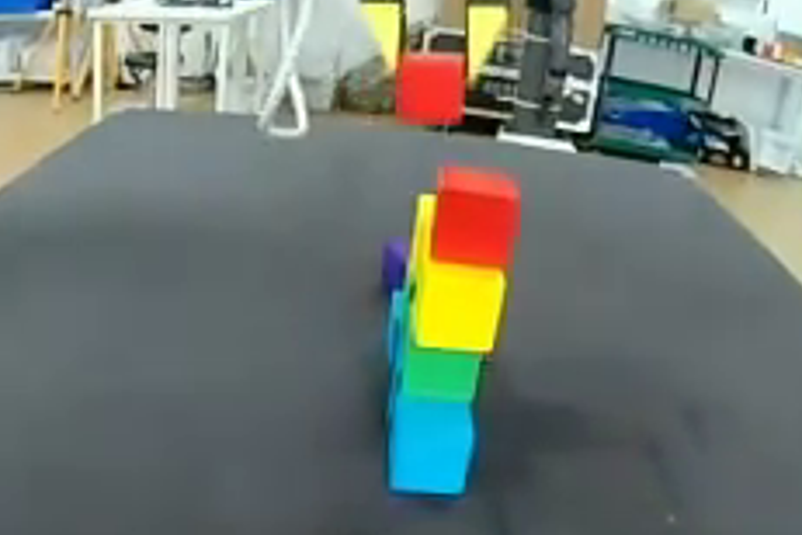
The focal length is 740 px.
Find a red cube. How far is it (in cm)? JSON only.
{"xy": [477, 206], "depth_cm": 26.8}
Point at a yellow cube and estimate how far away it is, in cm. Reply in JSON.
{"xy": [460, 297], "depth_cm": 27.7}
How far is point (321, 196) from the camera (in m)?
0.588
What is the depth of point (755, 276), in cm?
56.2
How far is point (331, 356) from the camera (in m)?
0.381
